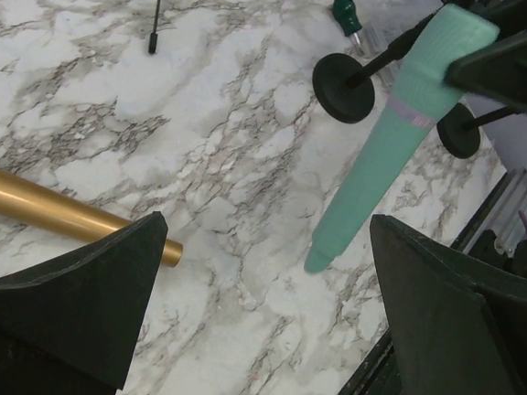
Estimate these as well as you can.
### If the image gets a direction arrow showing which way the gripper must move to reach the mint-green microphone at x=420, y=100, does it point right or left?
right

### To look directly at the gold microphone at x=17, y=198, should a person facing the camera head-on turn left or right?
right

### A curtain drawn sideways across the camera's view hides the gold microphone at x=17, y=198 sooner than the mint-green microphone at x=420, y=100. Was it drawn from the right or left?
left

